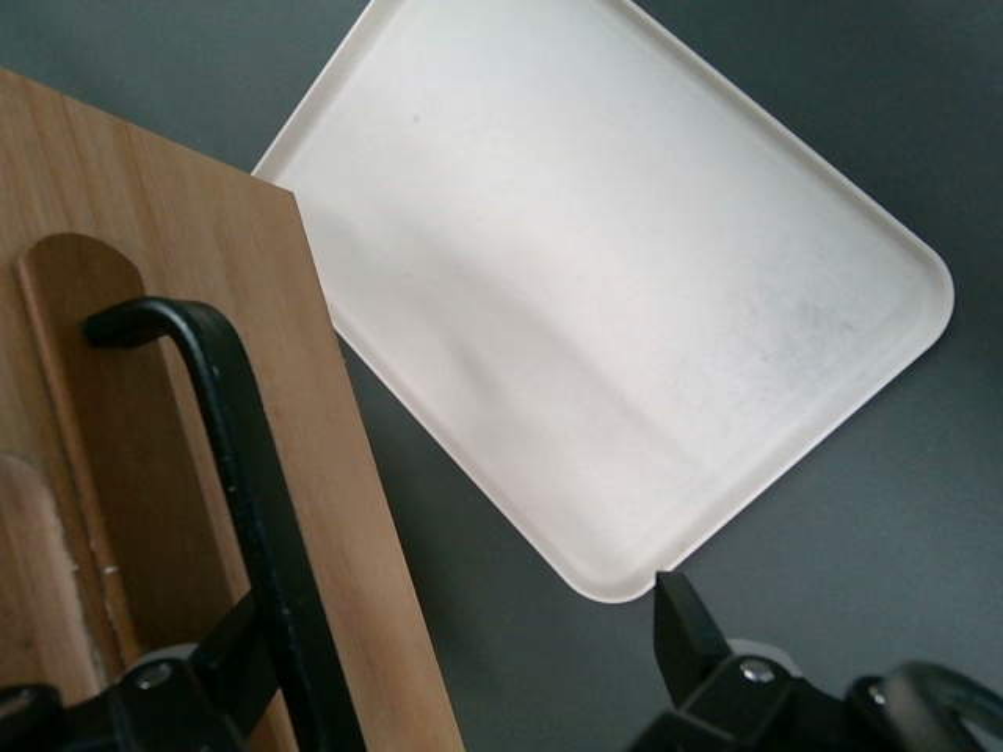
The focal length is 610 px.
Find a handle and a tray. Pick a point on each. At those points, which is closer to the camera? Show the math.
Handle: at (237, 425), depth ≈ 11.9 cm
Tray: at (627, 267), depth ≈ 35.9 cm
Comparison: 11.9 < 35.9
Closer to the camera: handle
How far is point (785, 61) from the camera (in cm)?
32.3
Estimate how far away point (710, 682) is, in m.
0.093
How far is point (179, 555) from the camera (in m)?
0.140
